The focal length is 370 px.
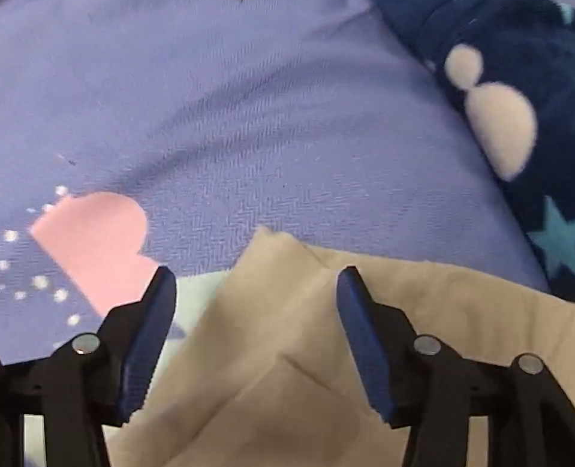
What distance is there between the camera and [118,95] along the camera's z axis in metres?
0.19

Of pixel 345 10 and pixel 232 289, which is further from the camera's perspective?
pixel 345 10

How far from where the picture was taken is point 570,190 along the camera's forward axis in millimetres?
161

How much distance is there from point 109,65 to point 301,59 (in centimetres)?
12.1

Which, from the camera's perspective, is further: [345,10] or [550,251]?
[345,10]

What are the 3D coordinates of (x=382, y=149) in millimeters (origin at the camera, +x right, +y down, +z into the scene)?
(51, -43, 187)

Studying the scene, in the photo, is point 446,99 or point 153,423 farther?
point 446,99

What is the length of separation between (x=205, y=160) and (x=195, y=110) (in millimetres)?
29

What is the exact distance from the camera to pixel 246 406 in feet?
0.42

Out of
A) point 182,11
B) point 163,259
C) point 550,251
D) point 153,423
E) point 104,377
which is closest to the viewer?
point 104,377

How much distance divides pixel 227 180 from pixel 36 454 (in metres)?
0.17

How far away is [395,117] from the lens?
19.9cm

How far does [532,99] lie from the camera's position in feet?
0.56

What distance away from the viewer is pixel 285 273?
145 mm

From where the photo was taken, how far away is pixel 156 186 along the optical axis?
16.0 centimetres

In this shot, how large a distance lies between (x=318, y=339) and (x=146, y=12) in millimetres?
230

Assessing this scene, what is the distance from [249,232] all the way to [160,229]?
39mm

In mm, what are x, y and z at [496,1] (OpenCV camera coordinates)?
(144, -145, 179)

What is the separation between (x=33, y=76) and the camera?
18.5 cm

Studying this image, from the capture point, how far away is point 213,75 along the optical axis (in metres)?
0.19

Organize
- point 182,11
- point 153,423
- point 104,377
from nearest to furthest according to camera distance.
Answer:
point 104,377 → point 153,423 → point 182,11

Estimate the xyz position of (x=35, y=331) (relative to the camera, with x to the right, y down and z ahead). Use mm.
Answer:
(-113, 50, 136)

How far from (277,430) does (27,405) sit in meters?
0.09
